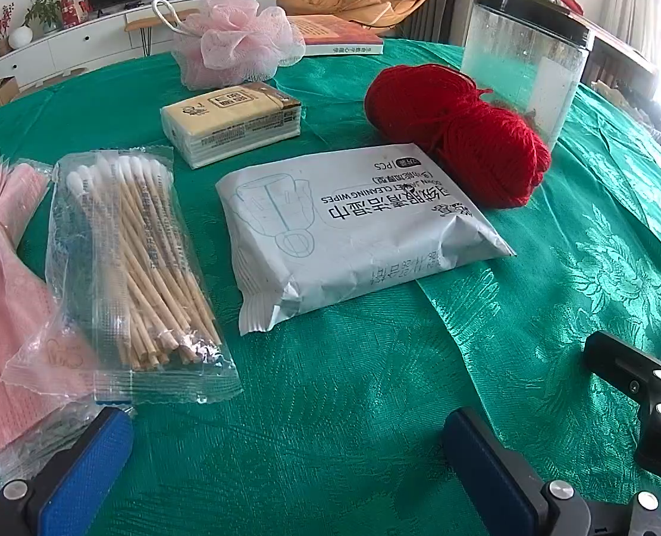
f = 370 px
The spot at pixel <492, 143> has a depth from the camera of 0.159m.
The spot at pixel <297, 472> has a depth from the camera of 0.097m.
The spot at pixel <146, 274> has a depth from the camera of 0.119m.
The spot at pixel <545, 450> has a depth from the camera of 0.105m.
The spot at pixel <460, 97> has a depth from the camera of 0.169m.
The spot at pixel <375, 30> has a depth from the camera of 1.609m.
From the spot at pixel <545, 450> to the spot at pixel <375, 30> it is 1.998m.
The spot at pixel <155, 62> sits 0.346m from the camera.
